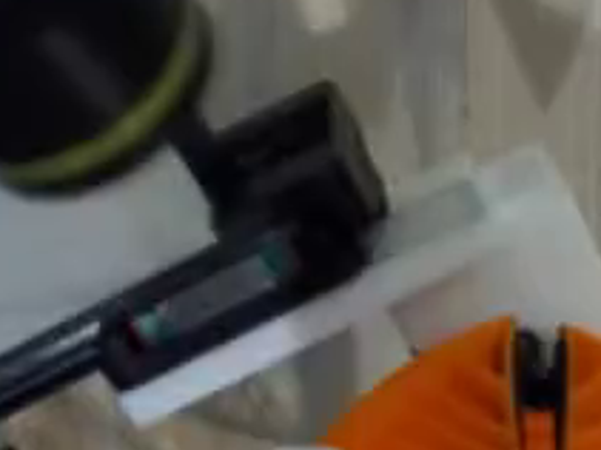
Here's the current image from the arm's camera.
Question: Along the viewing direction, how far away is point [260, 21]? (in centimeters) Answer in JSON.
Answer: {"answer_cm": 35.3}

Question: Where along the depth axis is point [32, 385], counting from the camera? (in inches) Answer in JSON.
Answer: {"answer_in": 7.4}

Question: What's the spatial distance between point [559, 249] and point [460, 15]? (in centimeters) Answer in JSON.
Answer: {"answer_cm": 17.4}

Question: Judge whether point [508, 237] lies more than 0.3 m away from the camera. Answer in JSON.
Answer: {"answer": false}

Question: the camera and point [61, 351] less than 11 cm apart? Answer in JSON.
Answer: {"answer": false}

